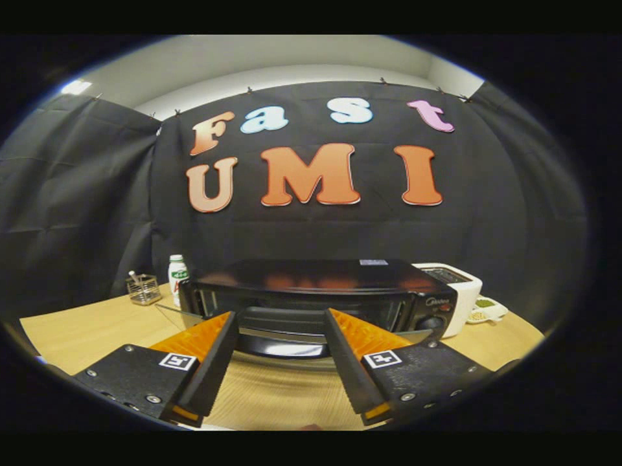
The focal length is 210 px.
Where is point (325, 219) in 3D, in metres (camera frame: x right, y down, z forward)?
(0.065, -0.067, 0.936)

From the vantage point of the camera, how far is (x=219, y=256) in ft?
3.379

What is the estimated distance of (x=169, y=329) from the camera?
1.193 feet

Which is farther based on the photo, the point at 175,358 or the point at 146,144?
the point at 146,144

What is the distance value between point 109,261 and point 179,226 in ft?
1.684

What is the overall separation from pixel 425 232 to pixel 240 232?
87.6cm

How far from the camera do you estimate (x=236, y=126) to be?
3.399 ft

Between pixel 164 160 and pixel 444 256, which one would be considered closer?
pixel 444 256

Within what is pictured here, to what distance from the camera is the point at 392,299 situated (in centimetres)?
21.4

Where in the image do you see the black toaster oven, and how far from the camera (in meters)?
(317, 294), 0.220 meters

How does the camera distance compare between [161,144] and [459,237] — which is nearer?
[459,237]

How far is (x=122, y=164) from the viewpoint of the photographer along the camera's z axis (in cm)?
84.4

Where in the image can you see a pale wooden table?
[81, 333]

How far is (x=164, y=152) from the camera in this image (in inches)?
42.33

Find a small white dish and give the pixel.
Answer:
[486,309]

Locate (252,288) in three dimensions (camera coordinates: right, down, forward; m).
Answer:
(-0.065, 0.073, 0.226)

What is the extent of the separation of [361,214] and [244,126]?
84.9 cm

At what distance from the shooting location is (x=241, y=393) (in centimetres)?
19.2

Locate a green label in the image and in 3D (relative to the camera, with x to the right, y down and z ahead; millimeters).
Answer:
[177,274], at (-397, 143, 533)

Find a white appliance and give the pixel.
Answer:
(460, 291)

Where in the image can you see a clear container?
[144,289]

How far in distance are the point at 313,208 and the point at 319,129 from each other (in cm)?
46.8

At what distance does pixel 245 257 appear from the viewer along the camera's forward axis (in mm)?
1000
